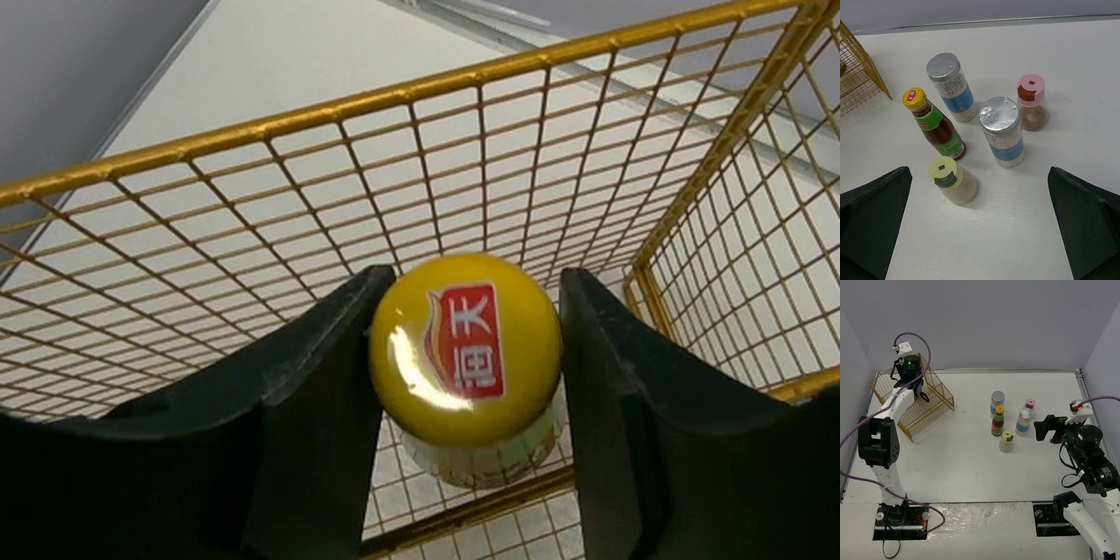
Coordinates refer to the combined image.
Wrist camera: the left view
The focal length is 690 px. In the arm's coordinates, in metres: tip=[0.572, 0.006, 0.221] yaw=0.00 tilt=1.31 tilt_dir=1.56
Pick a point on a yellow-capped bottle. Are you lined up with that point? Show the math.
Yellow-capped bottle: pixel (467, 346)
Going straight down, the gripper lands at: (476, 280)
Gap right in the picture ≈ -0.002 m
Gap up in the picture ≈ -0.020 m
Picture right, in the arm's axes = (cos(yaw), sin(yaw)) = (cos(0.00), sin(0.00)) = (1.000, 0.000)
Picture up, in the arm's axes = (-sin(yaw), cos(yaw)) = (0.000, 1.000)
Move = gap right · picture right + gap up · picture up = -0.002 · (1.000, 0.000) + (-0.020) · (0.000, 1.000) = (-0.002, -0.020) m
New position = tip + move = (0.572, 0.006) + (-0.002, -0.020) = (0.570, -0.014) m
Length of the move = √((-0.002)² + (-0.020)²) = 0.02010 m
Lined up (within 0.02 m)? 0.02010 ≥ 0.02, so no
